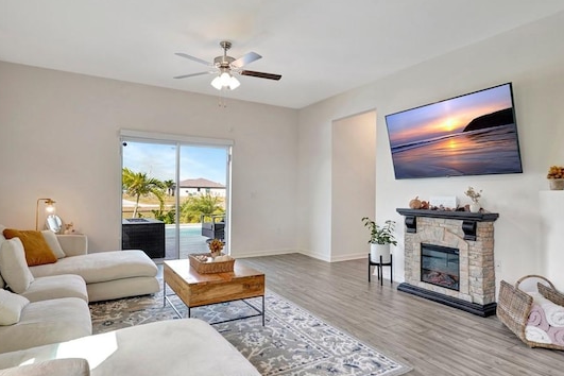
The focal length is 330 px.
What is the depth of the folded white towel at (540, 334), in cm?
269.0
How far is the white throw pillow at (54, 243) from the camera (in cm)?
401.6
